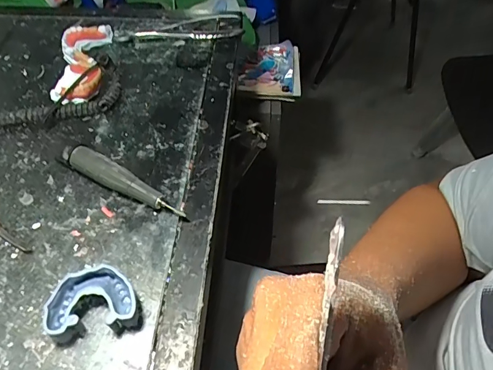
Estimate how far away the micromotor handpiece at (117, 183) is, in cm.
41.9
